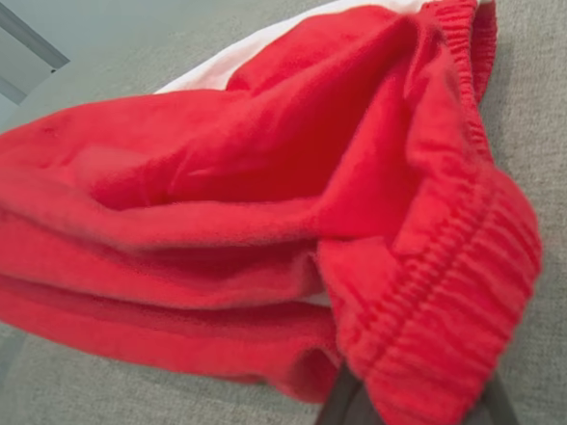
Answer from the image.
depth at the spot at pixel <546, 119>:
15cm
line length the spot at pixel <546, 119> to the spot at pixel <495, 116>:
2cm
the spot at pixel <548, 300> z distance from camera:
12cm
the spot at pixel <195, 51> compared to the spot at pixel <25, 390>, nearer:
the spot at pixel <25, 390>
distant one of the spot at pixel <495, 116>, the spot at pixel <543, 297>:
the spot at pixel <495, 116>
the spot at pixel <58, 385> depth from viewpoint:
24cm
